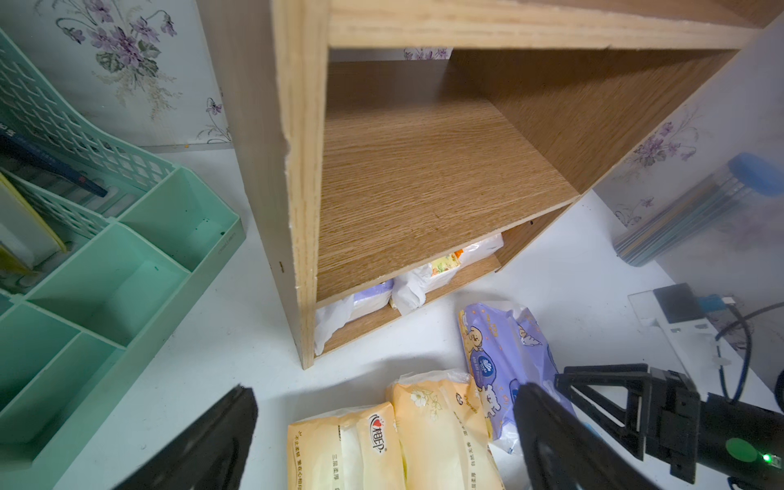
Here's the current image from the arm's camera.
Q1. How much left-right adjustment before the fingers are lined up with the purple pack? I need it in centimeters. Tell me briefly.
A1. About 14.1 cm right.

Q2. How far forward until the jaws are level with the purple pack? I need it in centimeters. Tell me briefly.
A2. Looks like 18.0 cm.

